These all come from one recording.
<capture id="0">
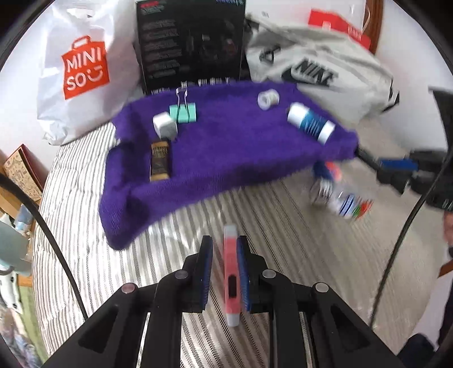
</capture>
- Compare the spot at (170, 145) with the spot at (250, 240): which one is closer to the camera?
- The spot at (250, 240)
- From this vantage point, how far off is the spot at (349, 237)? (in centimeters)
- 15.9 cm
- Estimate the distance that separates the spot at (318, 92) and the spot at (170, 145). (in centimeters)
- 32.4 cm
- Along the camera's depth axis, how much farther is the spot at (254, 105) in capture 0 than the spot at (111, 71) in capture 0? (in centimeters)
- 10.4 cm
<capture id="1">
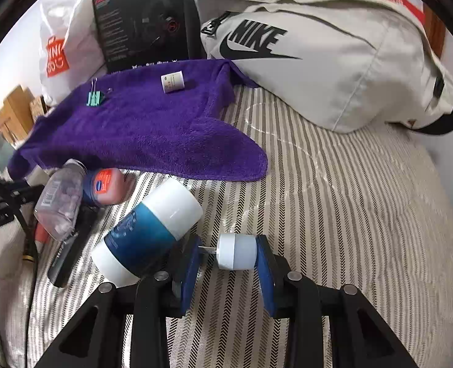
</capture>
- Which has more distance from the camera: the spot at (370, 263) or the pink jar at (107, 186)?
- The pink jar at (107, 186)
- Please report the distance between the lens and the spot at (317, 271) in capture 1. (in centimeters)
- 10.9 cm
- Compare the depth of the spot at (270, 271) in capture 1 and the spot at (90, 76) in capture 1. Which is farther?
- The spot at (90, 76) in capture 1
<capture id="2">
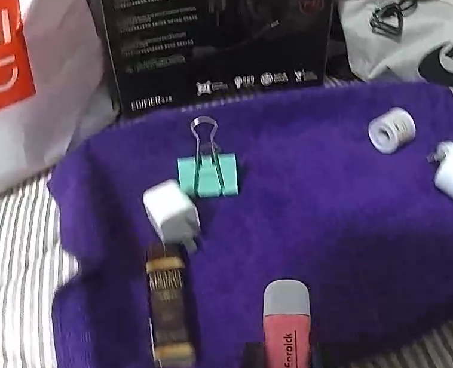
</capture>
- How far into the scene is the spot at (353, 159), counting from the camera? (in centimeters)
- 28.5 cm
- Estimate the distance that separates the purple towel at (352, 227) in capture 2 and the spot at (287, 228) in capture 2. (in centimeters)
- 4.4 cm
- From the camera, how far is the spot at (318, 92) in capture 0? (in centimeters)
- 28.4 cm
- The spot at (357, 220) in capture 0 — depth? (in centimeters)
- 17.0 cm
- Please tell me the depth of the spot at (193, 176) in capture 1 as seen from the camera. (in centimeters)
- 15.5 cm
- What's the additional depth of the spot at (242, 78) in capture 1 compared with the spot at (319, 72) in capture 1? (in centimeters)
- 9.9 cm
